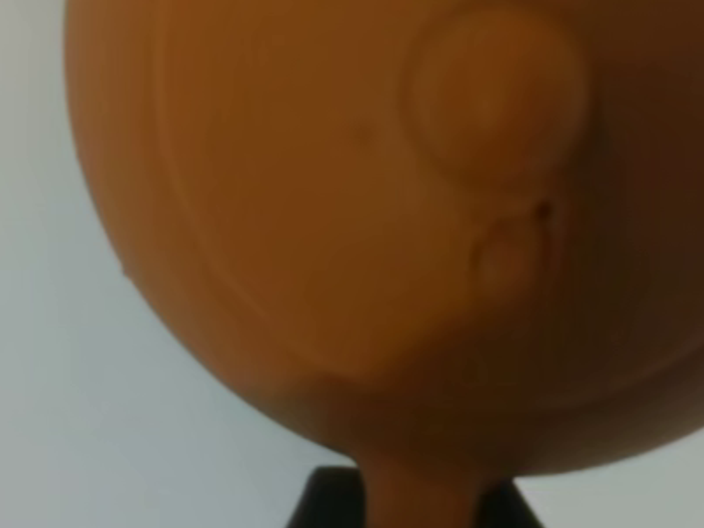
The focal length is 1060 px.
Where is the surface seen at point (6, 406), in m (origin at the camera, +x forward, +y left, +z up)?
(0.294, 0.093, -0.038)

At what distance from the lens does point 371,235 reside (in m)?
0.09

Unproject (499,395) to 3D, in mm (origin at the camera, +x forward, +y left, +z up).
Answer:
(96, -13, -12)

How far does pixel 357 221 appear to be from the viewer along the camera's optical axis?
9.1 cm

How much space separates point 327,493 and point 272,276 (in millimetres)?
29

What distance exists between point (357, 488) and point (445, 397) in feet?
0.07

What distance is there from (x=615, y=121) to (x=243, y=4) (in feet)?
0.11

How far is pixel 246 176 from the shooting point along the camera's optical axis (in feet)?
0.30

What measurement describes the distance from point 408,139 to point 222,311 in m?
0.02

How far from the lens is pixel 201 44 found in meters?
0.09

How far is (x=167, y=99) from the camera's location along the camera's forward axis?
0.09m

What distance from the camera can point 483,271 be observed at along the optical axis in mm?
91

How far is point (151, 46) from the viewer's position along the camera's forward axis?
0.09 m

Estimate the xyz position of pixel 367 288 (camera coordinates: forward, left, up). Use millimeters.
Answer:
(93, -1, -2)

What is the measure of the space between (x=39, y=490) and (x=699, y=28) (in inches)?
10.20

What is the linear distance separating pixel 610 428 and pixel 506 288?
2.0cm

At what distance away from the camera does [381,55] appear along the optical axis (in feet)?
0.28

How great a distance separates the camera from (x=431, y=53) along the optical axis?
0.09 meters
